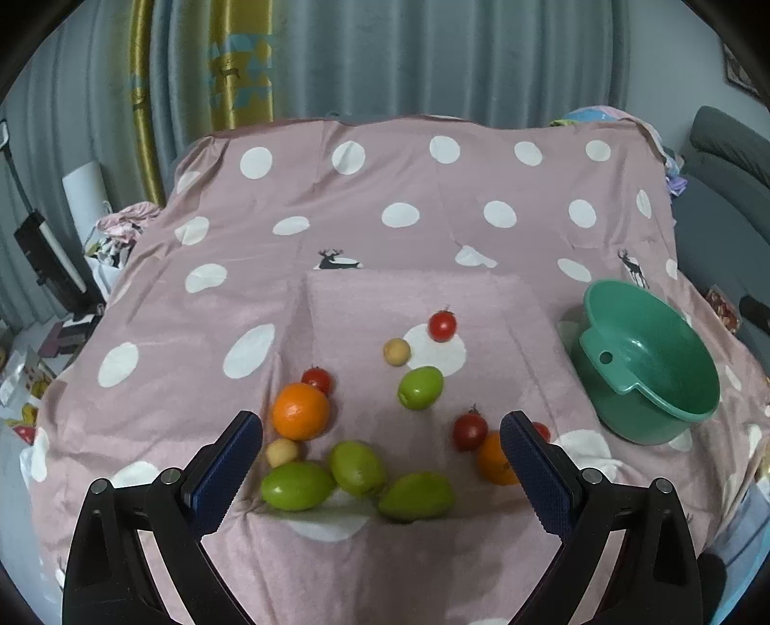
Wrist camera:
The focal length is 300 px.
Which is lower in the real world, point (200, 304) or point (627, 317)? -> It's point (200, 304).
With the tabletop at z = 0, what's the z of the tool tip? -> I'd estimate 4.3 inches.
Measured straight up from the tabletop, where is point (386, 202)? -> Its height is 0.9 inches.
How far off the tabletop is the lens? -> The camera is at 8.9 inches.
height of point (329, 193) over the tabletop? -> It's 1.3 inches up.
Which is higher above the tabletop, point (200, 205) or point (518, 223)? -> Point (200, 205) is higher.
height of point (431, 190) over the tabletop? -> Its height is 1.8 inches.
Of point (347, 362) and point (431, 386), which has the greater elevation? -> Point (431, 386) is higher.
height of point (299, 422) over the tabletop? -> It's 1.2 inches up.
